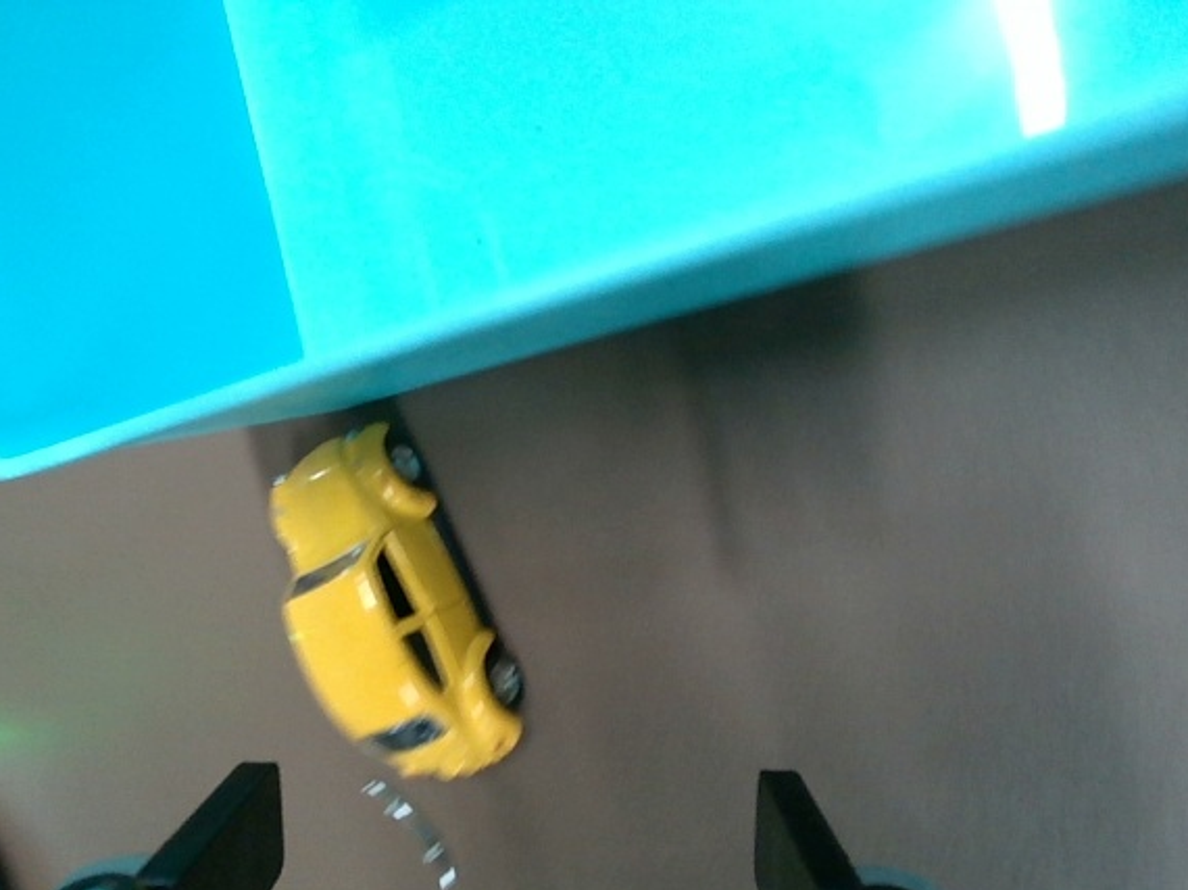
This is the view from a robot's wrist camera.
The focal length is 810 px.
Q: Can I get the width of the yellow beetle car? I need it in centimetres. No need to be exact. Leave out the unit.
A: 5
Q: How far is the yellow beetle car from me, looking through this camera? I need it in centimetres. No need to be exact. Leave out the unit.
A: 22
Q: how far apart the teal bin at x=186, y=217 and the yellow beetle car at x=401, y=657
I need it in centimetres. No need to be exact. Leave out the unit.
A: 14
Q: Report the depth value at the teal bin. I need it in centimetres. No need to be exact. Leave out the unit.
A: 22
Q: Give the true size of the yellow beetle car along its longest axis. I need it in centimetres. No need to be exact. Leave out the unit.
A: 10
